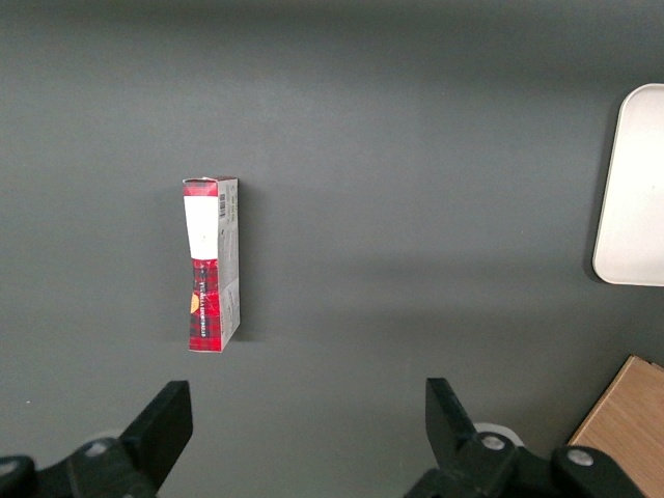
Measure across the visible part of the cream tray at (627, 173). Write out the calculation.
Actual span ~ 24.4 cm
Edges: (627, 95), (627, 284)
Span in pixels = 284 - 95 = 189 px
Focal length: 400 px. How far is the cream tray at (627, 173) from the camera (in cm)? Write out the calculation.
Depth = focal length * actual span / span in pixels = 400 * 24.4 / 189 = 51.6 cm
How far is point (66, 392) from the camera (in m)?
0.57
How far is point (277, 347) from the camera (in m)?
0.56
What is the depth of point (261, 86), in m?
0.49
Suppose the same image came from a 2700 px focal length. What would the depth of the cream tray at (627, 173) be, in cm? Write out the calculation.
Depth = focal length * actual span / span in pixels = 2700 * 24.4 / 189 = 348.6 cm
